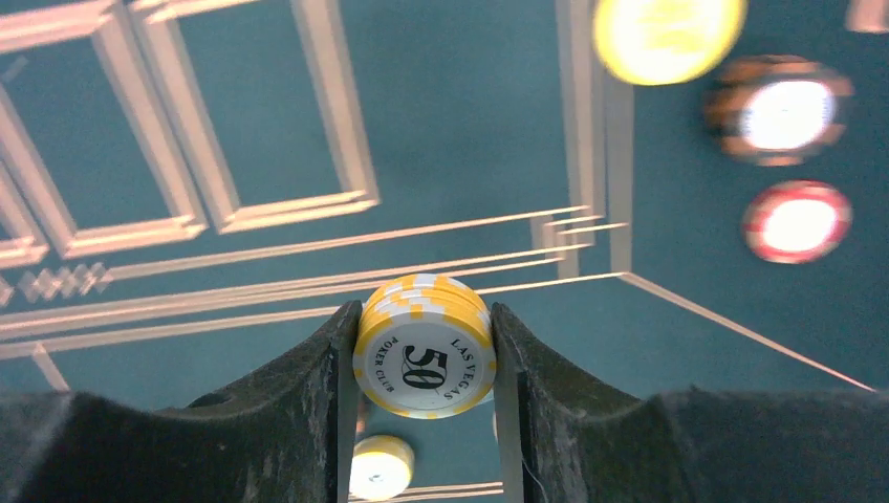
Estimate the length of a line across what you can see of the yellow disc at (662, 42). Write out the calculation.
Real size ≈ 6.0 cm
Opposite edges: (593, 42), (735, 42)
Size in pixels = 735 - 593 = 142 px
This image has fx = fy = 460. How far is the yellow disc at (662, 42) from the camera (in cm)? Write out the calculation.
Depth = focal length * real size / size in pixels = 460 * 6.0 / 142 = 19.4 cm
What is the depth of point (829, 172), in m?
0.21
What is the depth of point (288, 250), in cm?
24.1
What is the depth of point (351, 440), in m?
0.12
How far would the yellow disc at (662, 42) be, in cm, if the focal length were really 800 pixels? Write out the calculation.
Depth = focal length * real size / size in pixels = 800 * 6.0 / 142 = 33.8 cm
